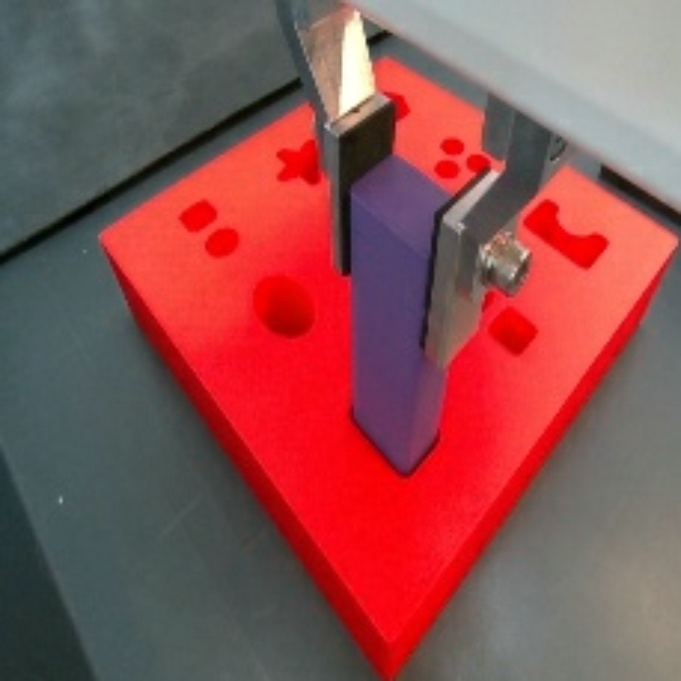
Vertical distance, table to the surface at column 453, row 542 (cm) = 5
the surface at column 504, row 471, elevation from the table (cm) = 5
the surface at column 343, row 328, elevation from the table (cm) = 5
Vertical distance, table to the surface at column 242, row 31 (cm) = 4
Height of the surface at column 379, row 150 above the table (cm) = 14
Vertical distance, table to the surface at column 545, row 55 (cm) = 18
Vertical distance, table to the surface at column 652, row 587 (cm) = 0
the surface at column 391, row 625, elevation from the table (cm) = 5
